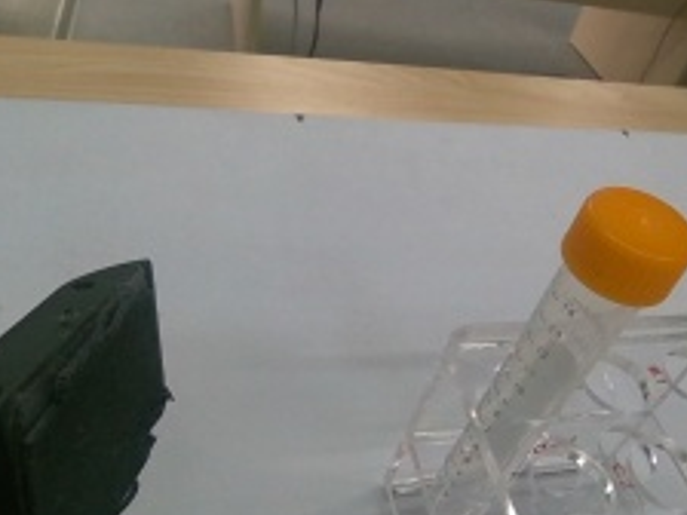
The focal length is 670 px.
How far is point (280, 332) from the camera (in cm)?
23.9
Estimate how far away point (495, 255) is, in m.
0.295
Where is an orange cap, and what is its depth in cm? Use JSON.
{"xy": [630, 240], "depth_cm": 11.1}
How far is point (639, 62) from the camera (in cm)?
179.7
